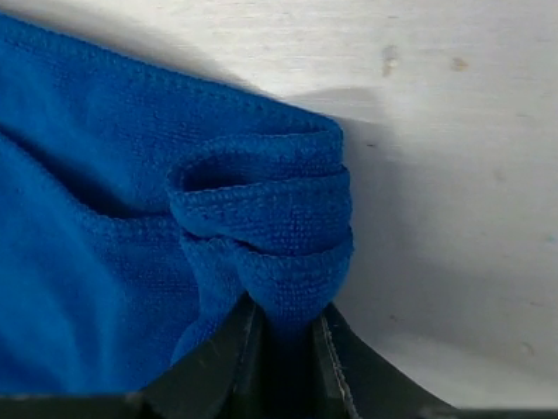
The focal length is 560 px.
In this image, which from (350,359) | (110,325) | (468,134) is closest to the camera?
(350,359)

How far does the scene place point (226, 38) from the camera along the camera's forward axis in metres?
0.140

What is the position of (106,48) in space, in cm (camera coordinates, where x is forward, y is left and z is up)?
(15.8, 4.8, 4.5)

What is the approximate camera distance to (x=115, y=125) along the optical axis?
0.158 meters

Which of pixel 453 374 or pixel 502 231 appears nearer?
pixel 502 231

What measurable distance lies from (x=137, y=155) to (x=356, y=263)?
6.9cm

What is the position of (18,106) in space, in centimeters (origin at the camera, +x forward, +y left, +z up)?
(17.1, 7.9, 3.1)

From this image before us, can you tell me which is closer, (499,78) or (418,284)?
(499,78)

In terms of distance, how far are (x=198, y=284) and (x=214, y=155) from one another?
0.039 meters

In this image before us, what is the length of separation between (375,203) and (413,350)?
44 mm

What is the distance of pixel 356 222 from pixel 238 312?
0.131 feet

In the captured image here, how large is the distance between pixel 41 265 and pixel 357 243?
113 millimetres

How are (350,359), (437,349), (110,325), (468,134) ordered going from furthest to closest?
(110,325), (437,349), (468,134), (350,359)

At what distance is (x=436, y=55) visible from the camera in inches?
4.71

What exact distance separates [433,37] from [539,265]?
0.187ft

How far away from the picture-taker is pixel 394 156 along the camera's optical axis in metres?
0.132

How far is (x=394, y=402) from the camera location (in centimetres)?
7.6

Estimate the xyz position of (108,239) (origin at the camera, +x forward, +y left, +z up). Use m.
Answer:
(0.169, 0.051, -0.009)

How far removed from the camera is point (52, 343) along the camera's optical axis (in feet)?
0.677

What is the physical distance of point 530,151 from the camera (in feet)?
0.387

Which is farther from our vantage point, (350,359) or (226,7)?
(226,7)

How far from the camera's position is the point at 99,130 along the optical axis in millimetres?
160

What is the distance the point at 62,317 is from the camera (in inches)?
7.75
